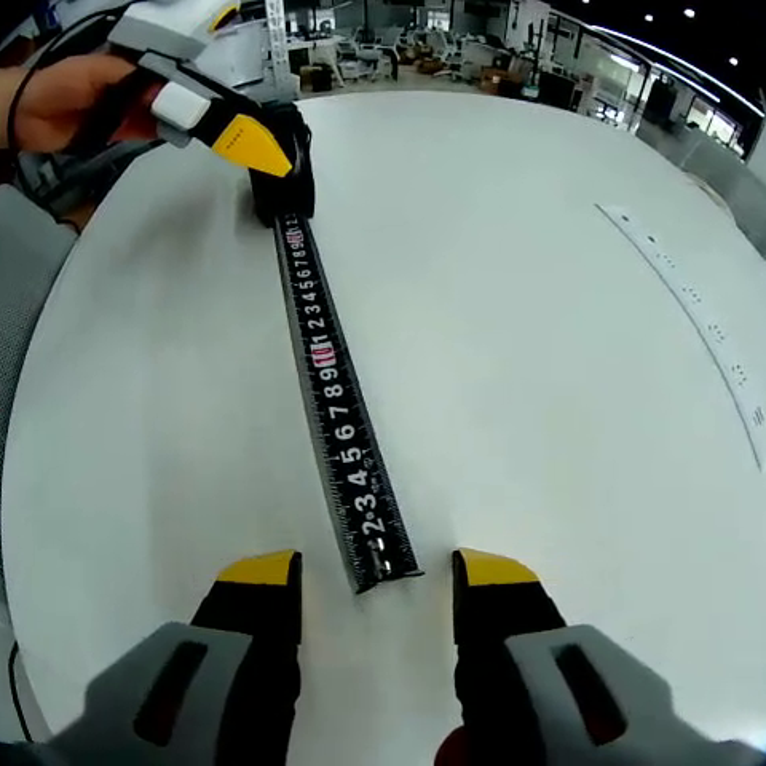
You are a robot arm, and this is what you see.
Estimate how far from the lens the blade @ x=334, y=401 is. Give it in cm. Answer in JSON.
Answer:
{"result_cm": 14}
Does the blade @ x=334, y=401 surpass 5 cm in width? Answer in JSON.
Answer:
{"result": false}
